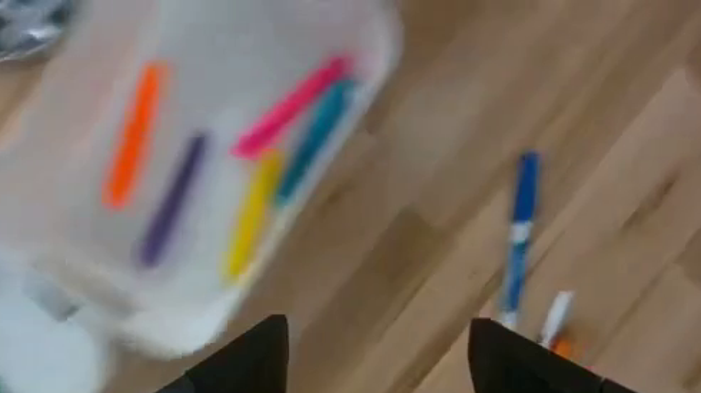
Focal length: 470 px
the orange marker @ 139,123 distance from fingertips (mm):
237
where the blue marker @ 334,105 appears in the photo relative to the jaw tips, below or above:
above
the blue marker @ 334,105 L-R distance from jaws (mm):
left 18
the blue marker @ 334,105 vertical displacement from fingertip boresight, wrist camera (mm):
up 48
